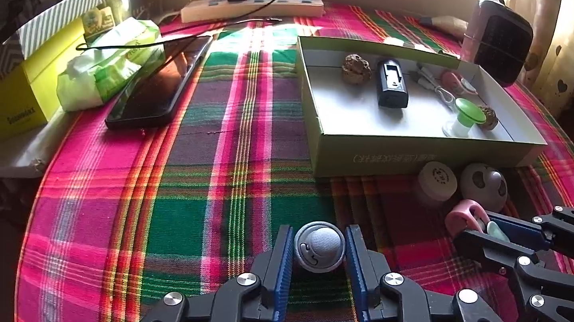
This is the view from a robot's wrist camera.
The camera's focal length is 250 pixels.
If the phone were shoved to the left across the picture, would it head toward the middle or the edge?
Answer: the edge
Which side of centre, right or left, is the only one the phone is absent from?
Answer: right
